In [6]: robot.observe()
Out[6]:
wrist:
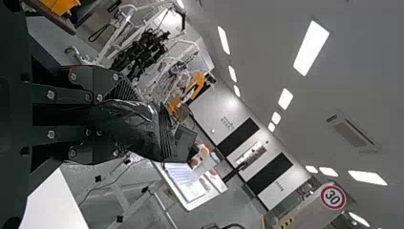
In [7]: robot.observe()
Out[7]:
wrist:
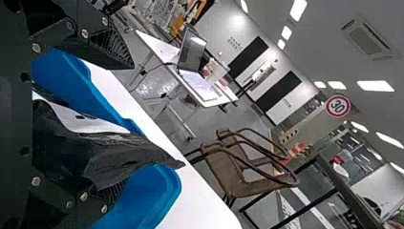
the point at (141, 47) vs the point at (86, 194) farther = the point at (141, 47)
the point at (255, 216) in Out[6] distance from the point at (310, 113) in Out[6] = 3.66m
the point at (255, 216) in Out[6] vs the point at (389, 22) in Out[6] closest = the point at (389, 22) in Out[6]
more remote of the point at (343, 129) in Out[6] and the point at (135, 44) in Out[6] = the point at (343, 129) in Out[6]
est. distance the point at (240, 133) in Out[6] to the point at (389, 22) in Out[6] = 7.07m
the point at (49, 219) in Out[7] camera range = 0.10m
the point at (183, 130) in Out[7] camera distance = 2.44m
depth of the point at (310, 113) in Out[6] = 4.52m
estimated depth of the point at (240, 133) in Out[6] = 8.69m
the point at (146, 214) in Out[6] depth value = 1.94m
